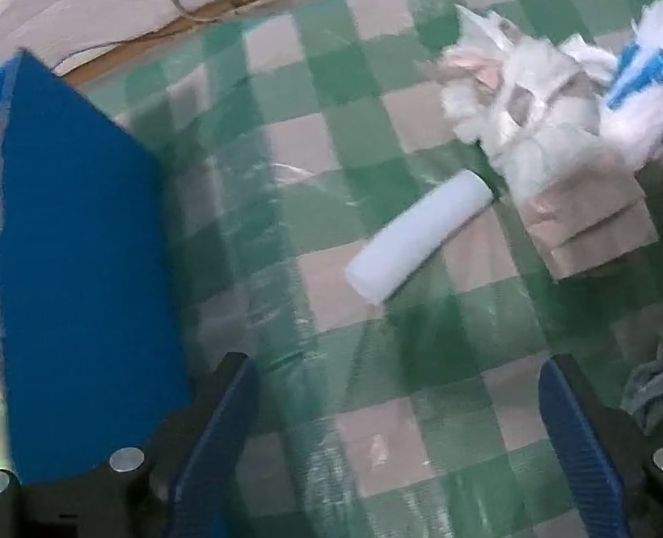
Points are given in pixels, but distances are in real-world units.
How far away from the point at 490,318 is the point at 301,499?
109 mm

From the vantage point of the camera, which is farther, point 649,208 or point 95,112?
point 95,112

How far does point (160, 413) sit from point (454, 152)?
0.575 feet

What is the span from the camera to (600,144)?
16.4 cm

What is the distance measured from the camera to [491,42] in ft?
0.60

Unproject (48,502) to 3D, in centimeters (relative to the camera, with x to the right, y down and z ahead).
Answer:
(-5.2, 4.2, 7.1)

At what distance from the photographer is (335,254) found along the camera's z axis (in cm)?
21.1

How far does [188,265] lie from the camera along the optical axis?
241 mm

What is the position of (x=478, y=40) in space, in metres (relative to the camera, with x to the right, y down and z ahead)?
(0.062, -0.099, 0.192)

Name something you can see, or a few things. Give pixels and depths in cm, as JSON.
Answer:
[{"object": "blue-flapped cardboard box", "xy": [77, 203], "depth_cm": 18.9}]

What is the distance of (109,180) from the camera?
0.717 ft

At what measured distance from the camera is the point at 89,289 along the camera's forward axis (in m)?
0.18

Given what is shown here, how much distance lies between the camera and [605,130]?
17.8cm

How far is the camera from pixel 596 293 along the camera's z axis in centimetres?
19.2

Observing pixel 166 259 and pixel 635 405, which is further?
pixel 166 259

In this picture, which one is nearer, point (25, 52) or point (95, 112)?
point (25, 52)

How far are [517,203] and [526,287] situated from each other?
3.8cm

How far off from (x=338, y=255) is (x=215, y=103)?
0.375 feet
